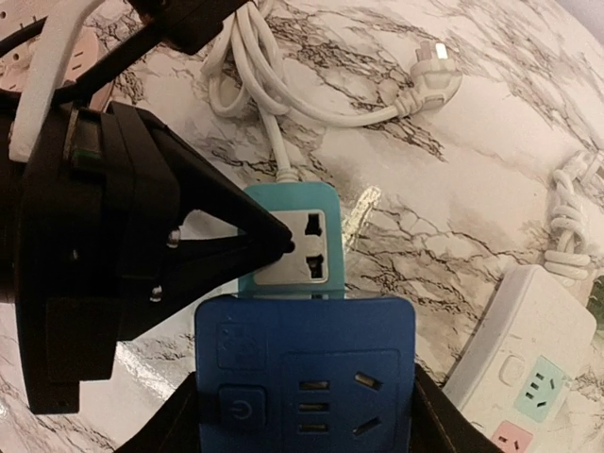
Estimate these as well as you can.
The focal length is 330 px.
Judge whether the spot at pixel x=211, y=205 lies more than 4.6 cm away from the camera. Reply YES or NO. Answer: YES
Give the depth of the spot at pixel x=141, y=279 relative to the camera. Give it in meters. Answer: 0.058 m
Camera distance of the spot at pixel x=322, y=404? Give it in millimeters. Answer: 76 mm
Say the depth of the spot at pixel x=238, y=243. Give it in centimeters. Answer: 13.0 cm
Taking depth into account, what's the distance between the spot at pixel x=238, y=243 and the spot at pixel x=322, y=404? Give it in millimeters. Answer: 73 mm
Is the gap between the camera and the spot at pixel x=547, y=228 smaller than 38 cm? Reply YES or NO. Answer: YES
